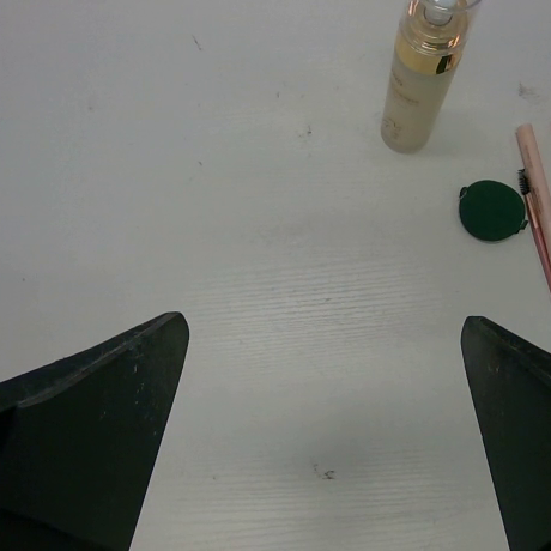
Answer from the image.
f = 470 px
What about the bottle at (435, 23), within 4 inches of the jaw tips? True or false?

false

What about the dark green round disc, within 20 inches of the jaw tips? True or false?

true

